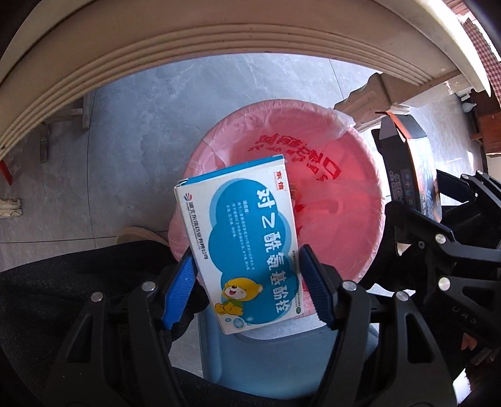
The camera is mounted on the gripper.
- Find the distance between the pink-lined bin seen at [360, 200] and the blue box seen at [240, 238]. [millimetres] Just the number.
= 224
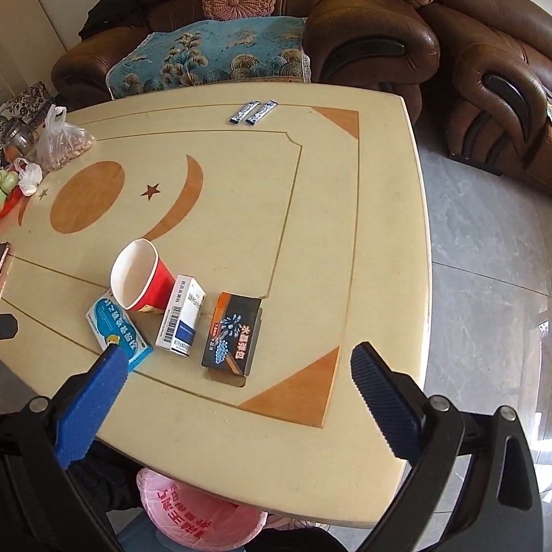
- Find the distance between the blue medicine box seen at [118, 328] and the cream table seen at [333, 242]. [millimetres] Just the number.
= 312
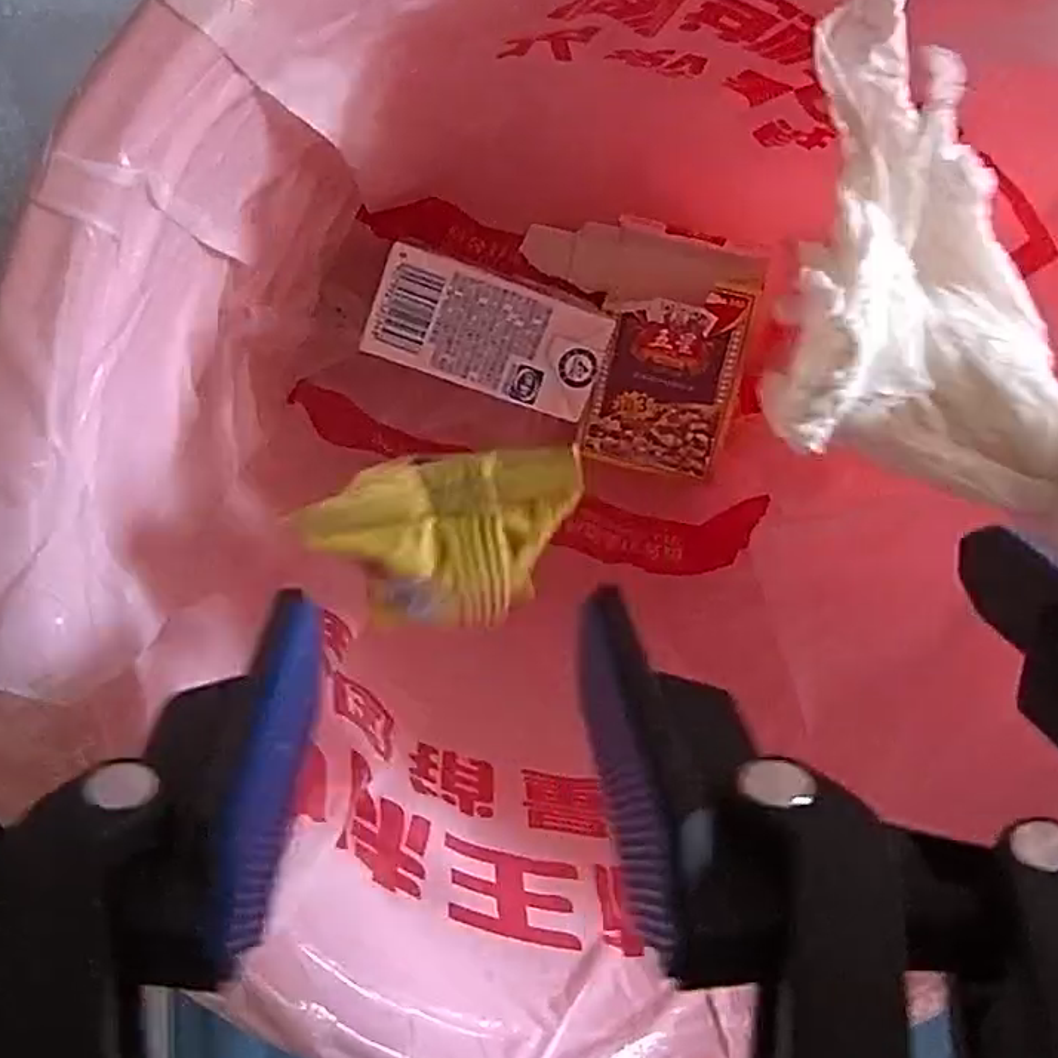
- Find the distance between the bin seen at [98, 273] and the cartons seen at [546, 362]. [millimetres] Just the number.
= 219
